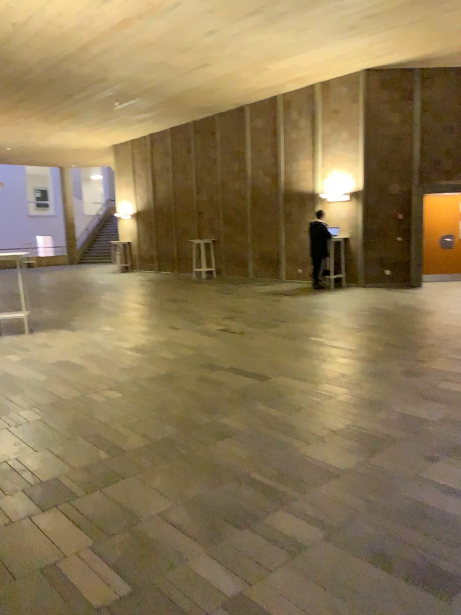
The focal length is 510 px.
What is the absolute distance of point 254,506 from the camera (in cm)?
262

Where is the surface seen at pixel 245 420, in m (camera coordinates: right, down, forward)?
(0.12, 0.90, 3.83)

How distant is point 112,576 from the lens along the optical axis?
2.12 m

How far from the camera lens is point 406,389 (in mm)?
4445

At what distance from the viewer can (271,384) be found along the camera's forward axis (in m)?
4.73

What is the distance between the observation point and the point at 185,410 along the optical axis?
4.09 meters

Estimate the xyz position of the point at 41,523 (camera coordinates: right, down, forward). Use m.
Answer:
(-0.95, 1.12, 2.56)

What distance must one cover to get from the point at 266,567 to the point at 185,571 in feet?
1.12

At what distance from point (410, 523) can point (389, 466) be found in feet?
2.00

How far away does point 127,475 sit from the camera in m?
3.04

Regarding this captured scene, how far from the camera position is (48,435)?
3.68m

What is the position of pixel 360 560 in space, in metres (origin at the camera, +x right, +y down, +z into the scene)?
(0.56, 1.10, 2.18)

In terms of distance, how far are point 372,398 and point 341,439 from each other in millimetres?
897

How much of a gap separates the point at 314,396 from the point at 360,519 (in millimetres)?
1867

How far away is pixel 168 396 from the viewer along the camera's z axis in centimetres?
448

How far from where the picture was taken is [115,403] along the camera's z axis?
433cm

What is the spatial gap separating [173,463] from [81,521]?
72 centimetres
